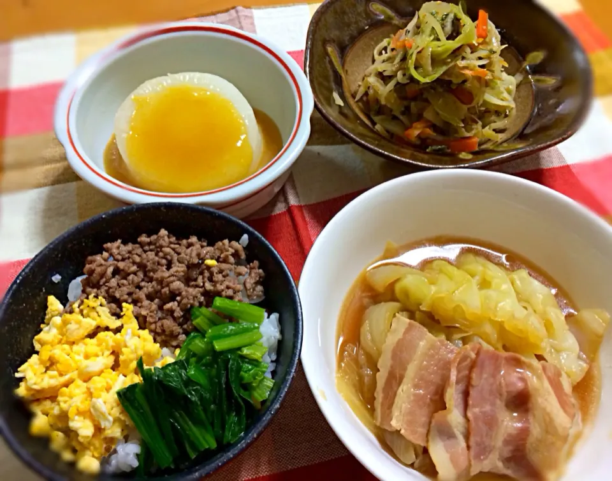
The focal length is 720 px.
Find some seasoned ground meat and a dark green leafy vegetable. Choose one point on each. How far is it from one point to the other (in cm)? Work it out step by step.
Seasoned ground meat: at (169, 280), depth ≈ 31.9 cm
Dark green leafy vegetable: at (200, 390), depth ≈ 28.7 cm
Difference across the image ≈ 4.6 cm
Depth difference = 31.9 - 28.7 = 3.2 cm
Straight-line distance = √(difference across the image² + depth difference²) = √(4.6² + 3.2²) = 5.6 cm
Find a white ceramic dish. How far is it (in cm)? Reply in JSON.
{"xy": [180, 56], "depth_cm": 40.9}
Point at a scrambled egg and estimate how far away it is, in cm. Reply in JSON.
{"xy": [84, 378], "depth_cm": 29.3}
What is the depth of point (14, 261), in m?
0.37
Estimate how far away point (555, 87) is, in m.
0.40
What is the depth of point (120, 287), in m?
0.32
